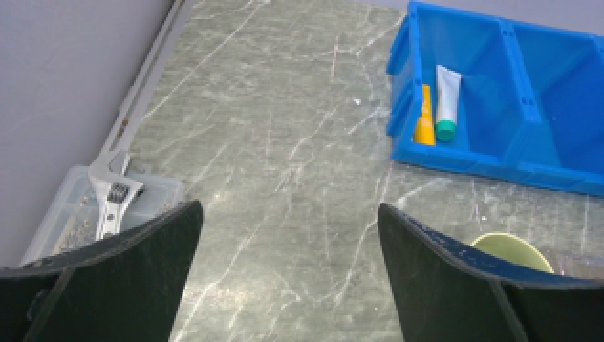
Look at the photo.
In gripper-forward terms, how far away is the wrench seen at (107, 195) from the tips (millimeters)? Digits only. 111
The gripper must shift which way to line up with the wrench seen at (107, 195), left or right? left
